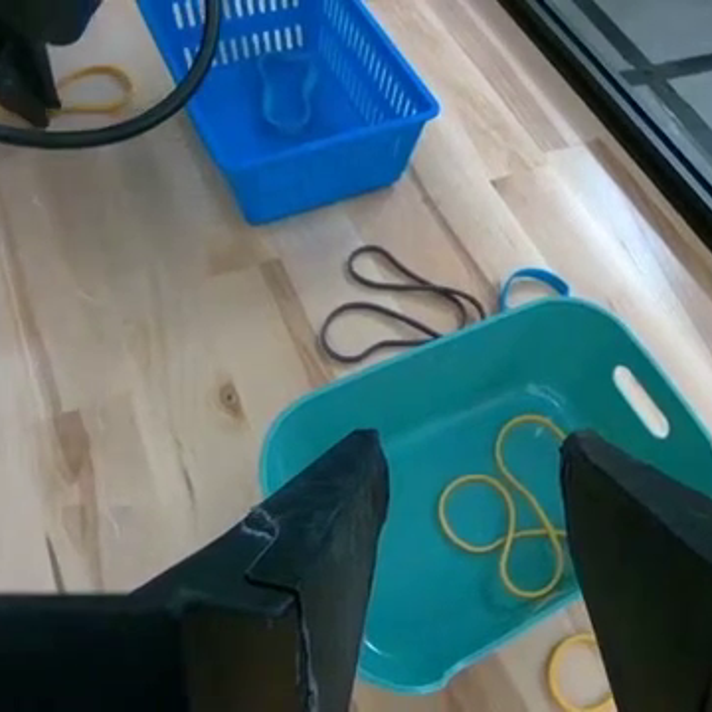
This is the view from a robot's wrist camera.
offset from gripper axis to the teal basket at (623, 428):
Right 7.5cm and down 7.0cm.
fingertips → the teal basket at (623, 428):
18.1cm.
